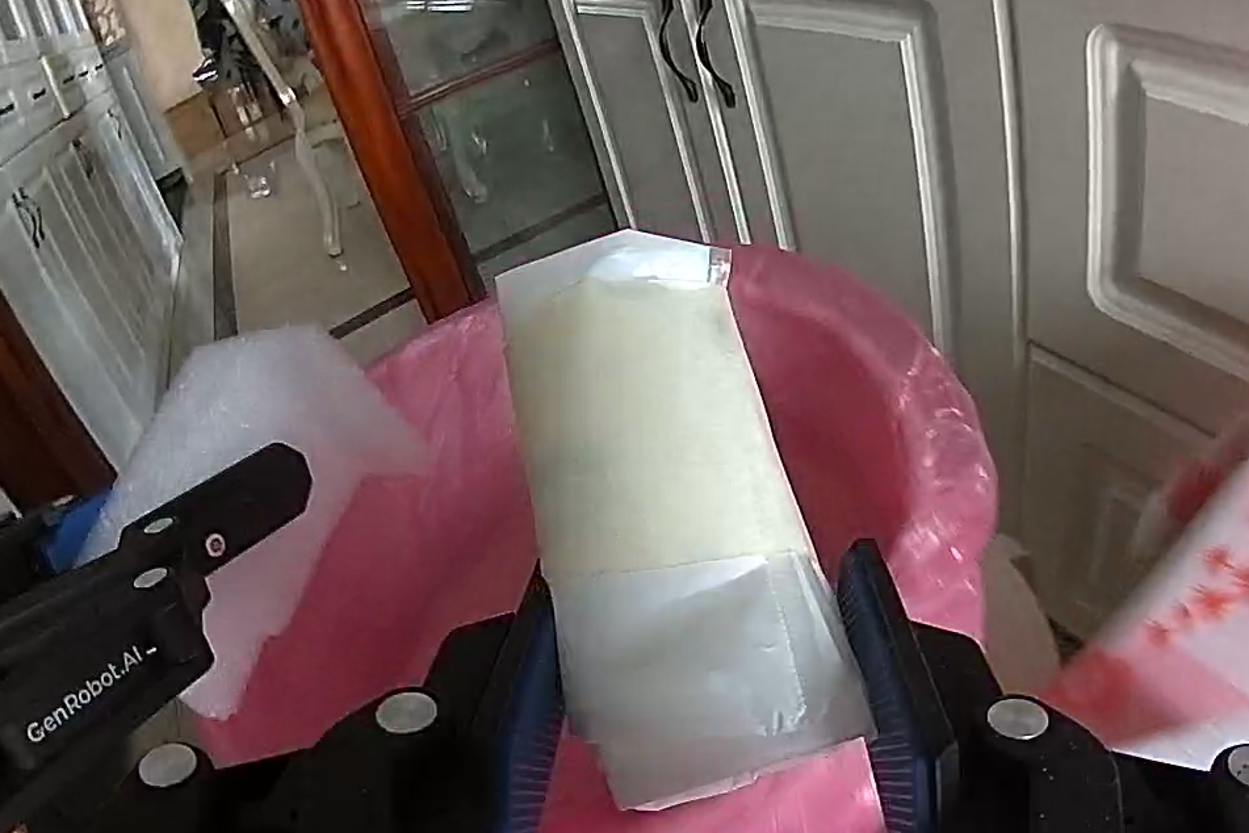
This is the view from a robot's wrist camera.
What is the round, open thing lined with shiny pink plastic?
Probably a trash bin with a pink liner
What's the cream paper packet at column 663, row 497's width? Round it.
around 4 cm
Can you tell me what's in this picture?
A black and blue gripper holds a flat cream and white wrapper over a pink-lined container, with another gripper arm and white foam-like sheeting on the left and pale panelled cabinets behind.
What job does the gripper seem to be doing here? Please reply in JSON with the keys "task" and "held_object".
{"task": "apparently throwing rubbish into a lined bin", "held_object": "flat cream and white paper or plastic wrapper"}
